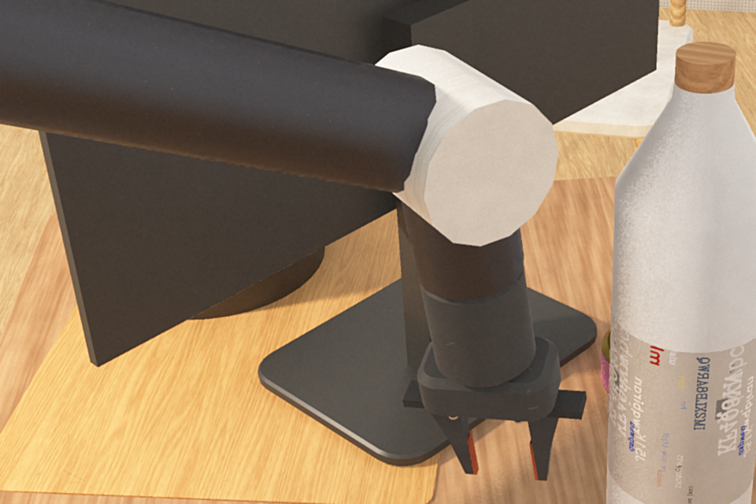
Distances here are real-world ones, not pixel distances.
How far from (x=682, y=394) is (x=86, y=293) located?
33.8cm

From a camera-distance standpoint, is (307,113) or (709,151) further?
(709,151)

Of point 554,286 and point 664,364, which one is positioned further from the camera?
point 554,286

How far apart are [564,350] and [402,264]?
0.144 meters

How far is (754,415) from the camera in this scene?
0.755 m

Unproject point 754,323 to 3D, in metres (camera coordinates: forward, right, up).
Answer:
(0.715, 0.205, -0.039)

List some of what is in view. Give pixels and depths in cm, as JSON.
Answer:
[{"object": "bottle", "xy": [686, 298], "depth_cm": 69.7}]

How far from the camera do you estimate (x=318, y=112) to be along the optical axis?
523mm

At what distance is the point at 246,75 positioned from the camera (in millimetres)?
506

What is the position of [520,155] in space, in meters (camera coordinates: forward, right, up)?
(0.566, 0.062, 0.042)

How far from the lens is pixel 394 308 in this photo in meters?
1.030

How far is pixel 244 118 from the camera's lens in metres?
0.507

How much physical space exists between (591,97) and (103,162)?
1.439 feet

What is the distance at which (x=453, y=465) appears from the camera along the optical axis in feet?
2.898

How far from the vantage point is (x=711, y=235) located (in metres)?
0.675

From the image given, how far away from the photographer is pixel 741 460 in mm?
764

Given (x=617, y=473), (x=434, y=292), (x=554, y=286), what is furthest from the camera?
(x=554, y=286)

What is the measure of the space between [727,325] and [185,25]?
354 millimetres
